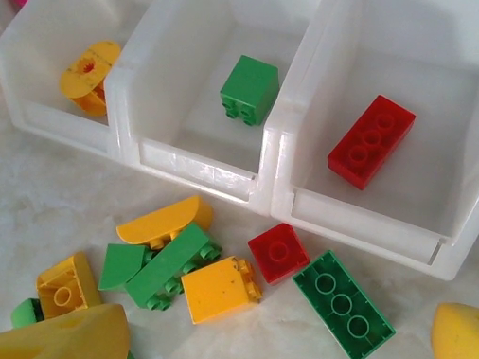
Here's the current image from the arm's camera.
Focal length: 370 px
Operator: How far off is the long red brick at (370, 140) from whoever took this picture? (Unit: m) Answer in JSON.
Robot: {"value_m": 0.268}
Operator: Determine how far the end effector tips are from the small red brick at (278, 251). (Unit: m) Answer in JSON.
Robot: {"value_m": 0.158}
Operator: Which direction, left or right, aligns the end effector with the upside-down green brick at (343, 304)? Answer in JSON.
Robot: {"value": "right"}
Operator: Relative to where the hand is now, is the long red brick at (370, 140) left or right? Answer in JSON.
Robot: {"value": "right"}
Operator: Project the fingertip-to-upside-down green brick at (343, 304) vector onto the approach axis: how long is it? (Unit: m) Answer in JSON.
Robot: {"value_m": 0.108}
